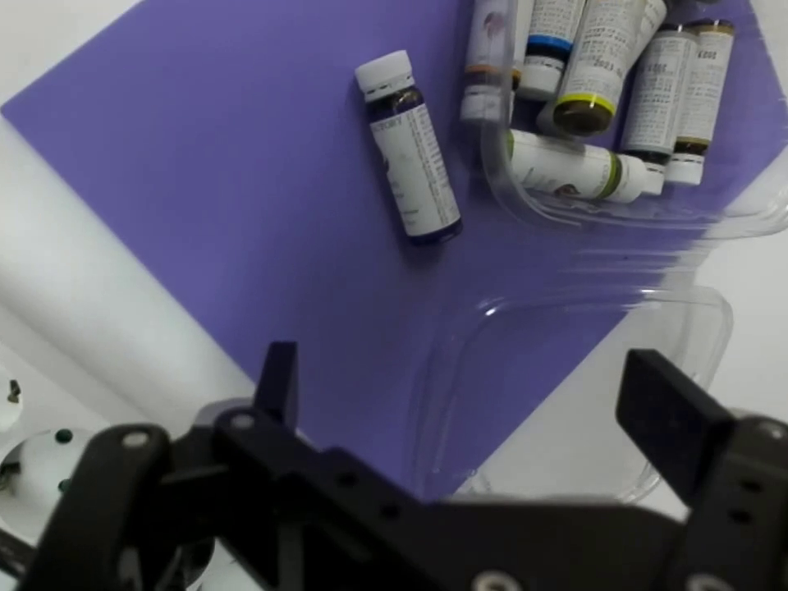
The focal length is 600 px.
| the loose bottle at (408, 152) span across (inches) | 0.9 |
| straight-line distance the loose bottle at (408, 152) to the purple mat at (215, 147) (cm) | 7.6 |
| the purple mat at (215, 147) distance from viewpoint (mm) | 234 |
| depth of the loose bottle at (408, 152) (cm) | 23.9 |
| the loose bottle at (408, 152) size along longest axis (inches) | 3.0 |
